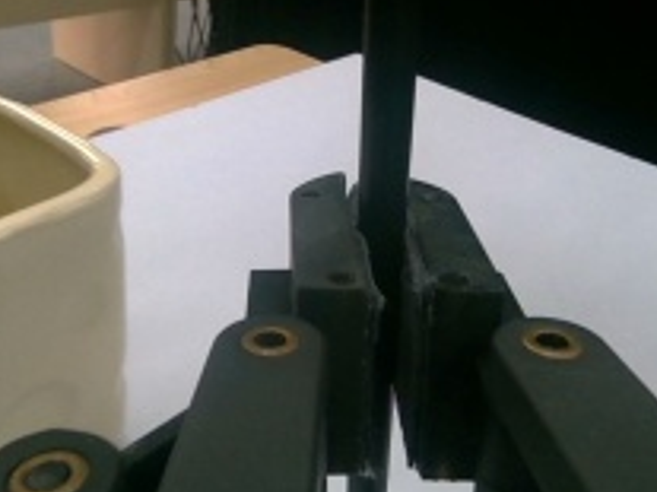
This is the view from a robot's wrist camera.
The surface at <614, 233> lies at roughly 41.1 centimetres from the camera.
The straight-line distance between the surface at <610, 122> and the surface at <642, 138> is 5.6 centimetres.
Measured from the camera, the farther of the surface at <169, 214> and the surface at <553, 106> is the surface at <553, 106>.
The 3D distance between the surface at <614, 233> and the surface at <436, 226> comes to 35.0 centimetres.
